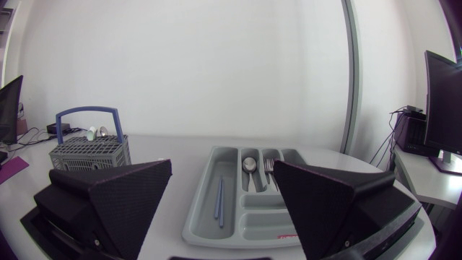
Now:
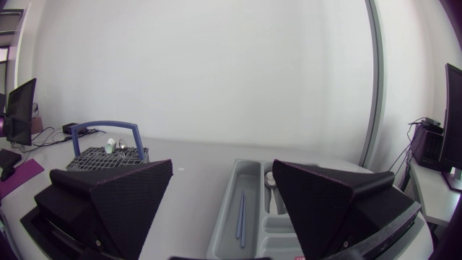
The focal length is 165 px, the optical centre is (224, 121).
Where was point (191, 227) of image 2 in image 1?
[169, 210]
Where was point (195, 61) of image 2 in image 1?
[174, 56]
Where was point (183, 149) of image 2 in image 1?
[163, 142]
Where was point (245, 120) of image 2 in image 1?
[223, 113]
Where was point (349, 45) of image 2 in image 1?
[325, 38]
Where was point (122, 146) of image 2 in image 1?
[103, 134]
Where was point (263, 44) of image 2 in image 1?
[239, 39]
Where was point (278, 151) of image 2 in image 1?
[259, 141]
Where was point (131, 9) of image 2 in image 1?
[115, 7]
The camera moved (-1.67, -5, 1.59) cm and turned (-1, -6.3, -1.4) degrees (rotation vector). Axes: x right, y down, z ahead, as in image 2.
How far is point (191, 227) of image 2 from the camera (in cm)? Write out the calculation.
Same point in image 1: (169, 210)
Lens distortion: too large to triangulate
Depth by eye ~ 30.0 cm
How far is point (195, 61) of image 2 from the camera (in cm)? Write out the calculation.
Same point in image 1: (174, 56)
Lens distortion: too large to triangulate
Depth by eye ~ 74.2 cm
